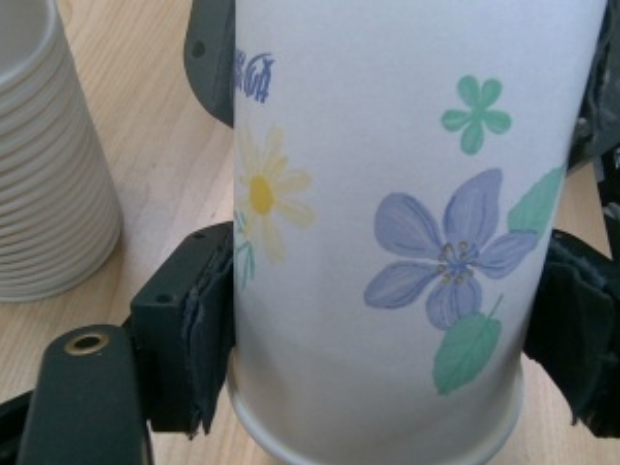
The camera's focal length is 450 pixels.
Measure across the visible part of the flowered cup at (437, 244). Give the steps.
Real size: about 5.2 cm
Opposite edges: (235, 240), (547, 247)
Size in the image = sqrt((547 - 235)^2 + (247 - 240)^2) = 312 px
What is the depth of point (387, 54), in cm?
5.4
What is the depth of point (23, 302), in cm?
18.1
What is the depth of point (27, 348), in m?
0.173
